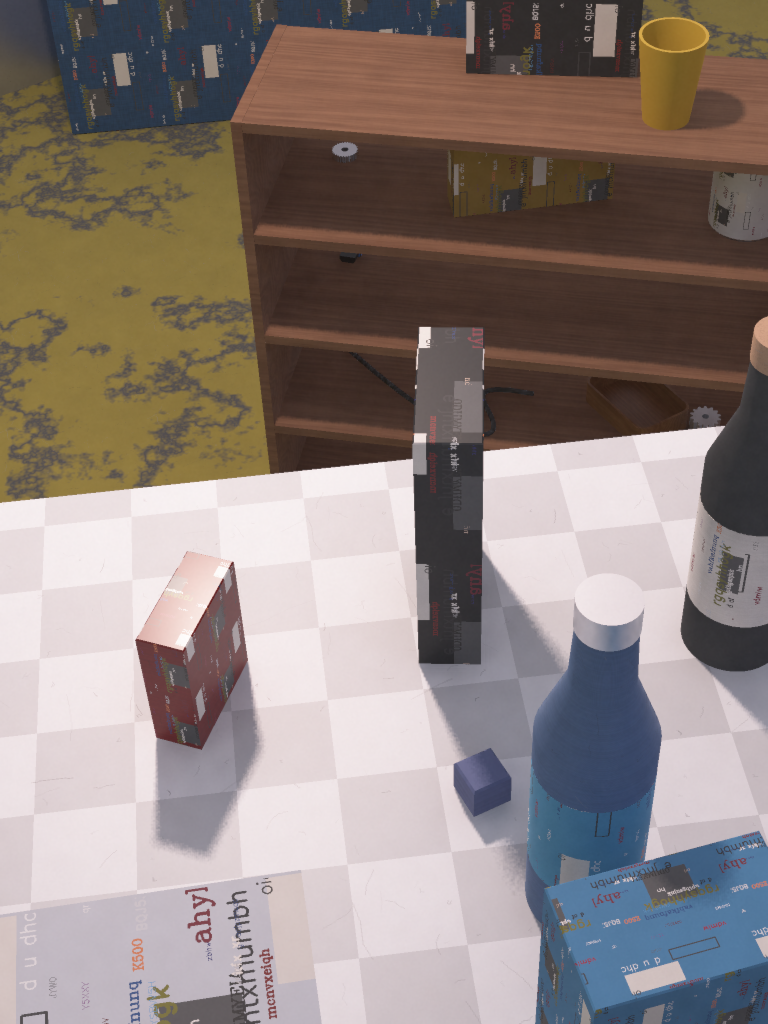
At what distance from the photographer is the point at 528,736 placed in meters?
0.944

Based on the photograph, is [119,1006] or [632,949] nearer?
[632,949]

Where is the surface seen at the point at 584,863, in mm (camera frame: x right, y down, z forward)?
(97, 170, 800)

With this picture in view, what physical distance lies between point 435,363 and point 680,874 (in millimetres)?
325

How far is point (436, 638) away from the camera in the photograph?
3.170ft

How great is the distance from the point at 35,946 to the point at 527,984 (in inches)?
10.05

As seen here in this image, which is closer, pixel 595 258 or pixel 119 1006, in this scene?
pixel 119 1006

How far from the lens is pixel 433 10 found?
9.126 feet

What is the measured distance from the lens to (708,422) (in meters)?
1.859

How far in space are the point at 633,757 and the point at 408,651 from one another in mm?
261

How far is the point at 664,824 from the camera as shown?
899 millimetres

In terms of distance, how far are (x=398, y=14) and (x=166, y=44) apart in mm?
393

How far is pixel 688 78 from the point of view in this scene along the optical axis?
5.073 feet

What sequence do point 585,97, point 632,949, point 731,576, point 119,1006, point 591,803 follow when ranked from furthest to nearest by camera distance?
point 585,97
point 731,576
point 119,1006
point 591,803
point 632,949

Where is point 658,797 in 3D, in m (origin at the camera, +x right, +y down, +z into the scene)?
(0.151, 0.158, 0.912)

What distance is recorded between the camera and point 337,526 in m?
1.067

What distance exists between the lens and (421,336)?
91.7 cm
